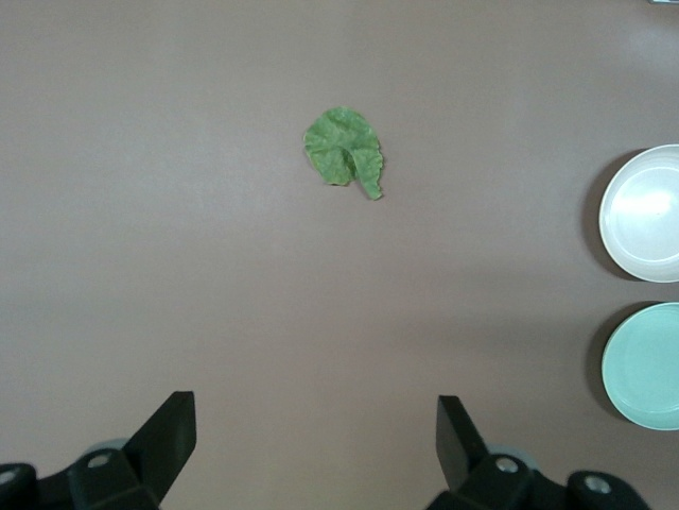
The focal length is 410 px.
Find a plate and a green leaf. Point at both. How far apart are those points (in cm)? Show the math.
Plate: pixel (640, 204), depth ≈ 60.6 cm
Green leaf: pixel (341, 142), depth ≈ 61.0 cm
Offset in the image plane ≈ 45.4 cm
Depth offset = 61.0 − 60.6 = 0.4 cm
Straight-line distance = √(offset in the image plane² + depth offset²) = √(45.4² + 0.4²) = 45.4 cm
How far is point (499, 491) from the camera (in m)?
0.094
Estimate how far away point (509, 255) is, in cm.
62.6
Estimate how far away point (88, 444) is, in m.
0.675
